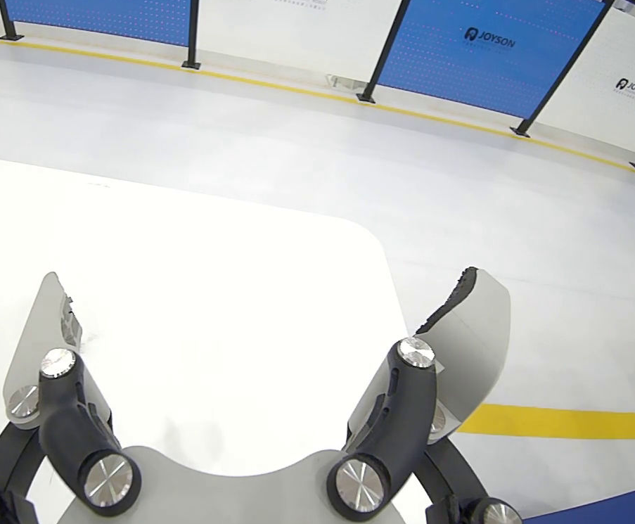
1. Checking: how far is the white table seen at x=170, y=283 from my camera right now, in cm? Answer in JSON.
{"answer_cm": 31.5}
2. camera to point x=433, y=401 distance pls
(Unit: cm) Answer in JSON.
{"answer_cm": 8.3}
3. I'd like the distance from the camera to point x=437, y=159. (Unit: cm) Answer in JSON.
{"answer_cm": 225.4}
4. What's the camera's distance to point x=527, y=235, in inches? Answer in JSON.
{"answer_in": 77.4}
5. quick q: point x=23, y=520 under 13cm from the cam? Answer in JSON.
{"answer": true}
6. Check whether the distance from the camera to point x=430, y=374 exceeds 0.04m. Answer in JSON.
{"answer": true}
